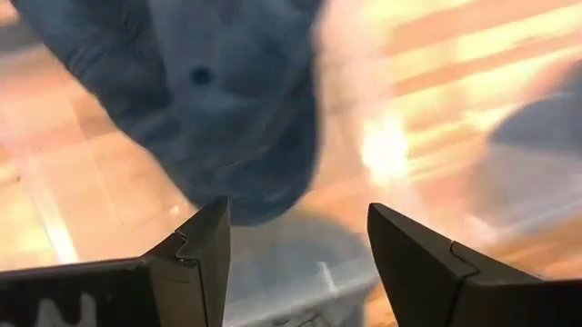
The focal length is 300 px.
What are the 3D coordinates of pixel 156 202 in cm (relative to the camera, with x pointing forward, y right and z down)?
(30.9, -14.4, 3.8)

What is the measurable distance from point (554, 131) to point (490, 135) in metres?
0.08

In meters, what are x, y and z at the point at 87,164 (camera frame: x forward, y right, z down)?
(0.297, -0.209, -0.002)

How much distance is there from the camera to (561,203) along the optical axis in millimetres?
361

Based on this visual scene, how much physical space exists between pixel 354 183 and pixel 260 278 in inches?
5.71

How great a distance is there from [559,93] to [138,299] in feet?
1.52

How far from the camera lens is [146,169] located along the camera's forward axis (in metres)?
0.30

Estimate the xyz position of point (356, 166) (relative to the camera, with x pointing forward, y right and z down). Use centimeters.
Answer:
(32.7, 7.0, 0.0)

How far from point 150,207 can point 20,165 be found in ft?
0.43

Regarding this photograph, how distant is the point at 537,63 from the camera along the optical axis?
33.5cm

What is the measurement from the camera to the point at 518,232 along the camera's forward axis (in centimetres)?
36.0

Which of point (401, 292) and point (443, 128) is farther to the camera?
point (443, 128)

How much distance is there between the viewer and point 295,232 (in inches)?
12.68

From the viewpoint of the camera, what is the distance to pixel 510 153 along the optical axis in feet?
1.13

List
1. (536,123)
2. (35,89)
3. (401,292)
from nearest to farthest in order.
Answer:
(401,292), (35,89), (536,123)

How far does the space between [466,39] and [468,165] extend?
141mm

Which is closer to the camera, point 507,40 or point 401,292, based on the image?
point 401,292

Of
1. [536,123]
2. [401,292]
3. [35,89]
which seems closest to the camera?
[401,292]

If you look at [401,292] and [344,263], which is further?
[344,263]

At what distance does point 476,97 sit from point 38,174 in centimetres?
47.4

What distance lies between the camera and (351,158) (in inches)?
12.81

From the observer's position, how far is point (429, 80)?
32.3 cm

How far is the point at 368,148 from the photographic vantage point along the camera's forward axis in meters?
0.33
